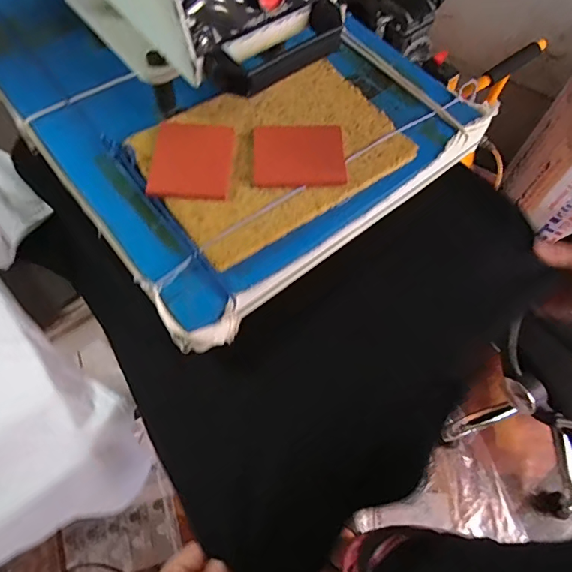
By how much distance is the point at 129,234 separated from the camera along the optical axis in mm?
433

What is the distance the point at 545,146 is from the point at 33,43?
125.9 cm

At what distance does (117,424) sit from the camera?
504 mm

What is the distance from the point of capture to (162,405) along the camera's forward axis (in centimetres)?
46.0

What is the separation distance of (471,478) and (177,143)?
1272mm

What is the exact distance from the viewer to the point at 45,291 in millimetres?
631

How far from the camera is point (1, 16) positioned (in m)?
0.58

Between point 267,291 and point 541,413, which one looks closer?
point 267,291

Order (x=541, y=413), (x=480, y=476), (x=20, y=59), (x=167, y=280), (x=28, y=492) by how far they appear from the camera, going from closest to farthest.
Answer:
(x=167, y=280), (x=28, y=492), (x=20, y=59), (x=541, y=413), (x=480, y=476)

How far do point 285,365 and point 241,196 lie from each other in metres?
0.18

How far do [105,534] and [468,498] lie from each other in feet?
3.31

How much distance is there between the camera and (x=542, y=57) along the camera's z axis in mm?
1296

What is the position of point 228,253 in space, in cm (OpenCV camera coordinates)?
(-5.1, -2.9, 40.8)

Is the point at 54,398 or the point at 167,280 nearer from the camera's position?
the point at 167,280

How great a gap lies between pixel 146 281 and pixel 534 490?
138.7 cm

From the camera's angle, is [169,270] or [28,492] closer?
[169,270]

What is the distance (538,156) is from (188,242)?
48.84 inches

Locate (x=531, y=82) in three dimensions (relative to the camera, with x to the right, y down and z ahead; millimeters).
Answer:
(737, -613, 1373)

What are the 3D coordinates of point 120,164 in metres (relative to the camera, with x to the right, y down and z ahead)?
(-0.166, -0.122, 0.459)

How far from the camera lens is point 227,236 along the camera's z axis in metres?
0.42

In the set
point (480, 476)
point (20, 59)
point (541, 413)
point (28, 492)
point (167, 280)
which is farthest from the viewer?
point (480, 476)

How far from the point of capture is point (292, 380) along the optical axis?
48.6cm

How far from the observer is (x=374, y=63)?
0.54 m
